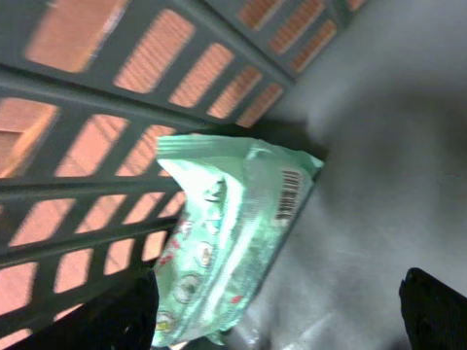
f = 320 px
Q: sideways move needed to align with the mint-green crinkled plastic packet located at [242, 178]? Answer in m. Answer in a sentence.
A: To be in line with the mint-green crinkled plastic packet located at [242, 178], the fingertips should slide 0.013 m left.
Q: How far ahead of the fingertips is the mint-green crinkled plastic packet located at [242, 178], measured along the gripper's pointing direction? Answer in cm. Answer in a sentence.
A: The along-axis distance from the fingertips to the mint-green crinkled plastic packet located at [242, 178] works out to 4.4 cm.
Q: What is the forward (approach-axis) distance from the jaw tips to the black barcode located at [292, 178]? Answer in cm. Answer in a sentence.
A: The approach-axis offset between the TCP and the black barcode located at [292, 178] is 6.3 cm.
